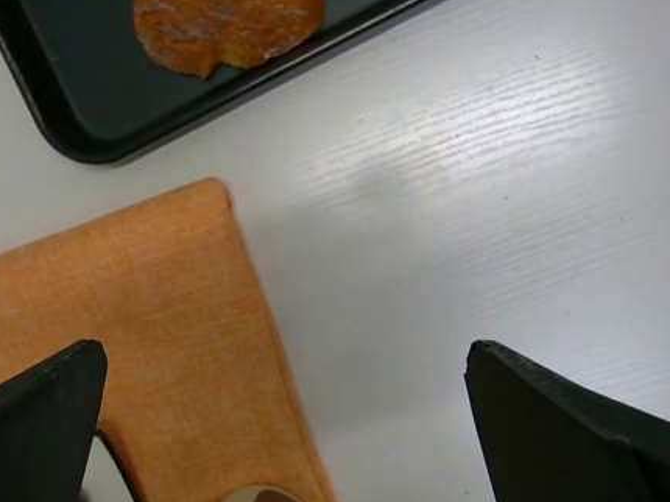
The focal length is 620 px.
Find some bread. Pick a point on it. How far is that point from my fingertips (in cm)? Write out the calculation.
Where the fingertips would meet: at (283, 354), depth ≈ 14.9 cm
Bread: at (240, 11), depth ≈ 32.2 cm
Forward = object depth - fingertip depth = 32.2 - 14.9 = 17.3 cm
Right of the fingertips ≈ -2.6 cm
Down from the fingertips ≈ -15.5 cm
Distance = √(forward² + right² + down²) = √(17.3² + (-2.6)² + (-15.5)²) = 23.4 cm
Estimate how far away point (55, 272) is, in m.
0.356
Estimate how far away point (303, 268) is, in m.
0.359
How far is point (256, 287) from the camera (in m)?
0.350
